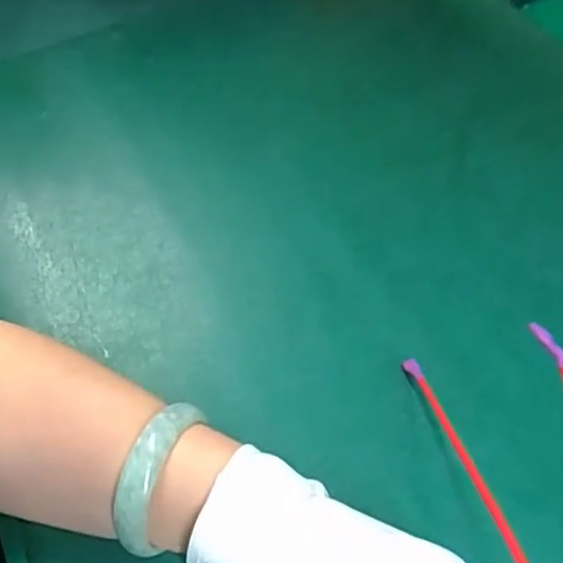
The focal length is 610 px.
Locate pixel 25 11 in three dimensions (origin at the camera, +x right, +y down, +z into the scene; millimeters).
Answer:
(-231, -243, 516)

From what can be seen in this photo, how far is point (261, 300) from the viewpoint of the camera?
1.264 feet

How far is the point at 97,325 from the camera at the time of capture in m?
0.37

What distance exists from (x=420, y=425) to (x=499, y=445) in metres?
0.04

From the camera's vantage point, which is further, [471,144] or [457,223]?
[471,144]

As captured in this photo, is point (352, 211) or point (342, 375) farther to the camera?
point (352, 211)

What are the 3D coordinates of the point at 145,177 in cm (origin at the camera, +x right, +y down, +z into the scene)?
(-9.9, -7.5, 42.8)

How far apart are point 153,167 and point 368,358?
20.4 cm

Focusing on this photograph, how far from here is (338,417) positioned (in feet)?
1.17

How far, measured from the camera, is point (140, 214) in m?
0.41

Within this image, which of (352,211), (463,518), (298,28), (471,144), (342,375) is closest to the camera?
(463,518)

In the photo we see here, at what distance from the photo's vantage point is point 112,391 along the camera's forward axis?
28.5 cm

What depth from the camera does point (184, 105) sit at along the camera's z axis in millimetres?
461

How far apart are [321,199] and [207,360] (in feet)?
0.46

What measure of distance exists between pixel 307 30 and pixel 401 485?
14.37 inches

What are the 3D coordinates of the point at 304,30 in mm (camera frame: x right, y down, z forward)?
(19, -213, 508)

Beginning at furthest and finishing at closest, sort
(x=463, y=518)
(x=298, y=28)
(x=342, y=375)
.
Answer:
(x=298, y=28), (x=342, y=375), (x=463, y=518)

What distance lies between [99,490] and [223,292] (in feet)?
0.49

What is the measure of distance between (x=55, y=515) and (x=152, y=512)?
2.27 inches

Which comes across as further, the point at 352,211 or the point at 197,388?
the point at 352,211

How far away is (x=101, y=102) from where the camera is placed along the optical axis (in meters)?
0.46

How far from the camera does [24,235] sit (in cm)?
39.5

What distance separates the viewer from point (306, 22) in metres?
0.51
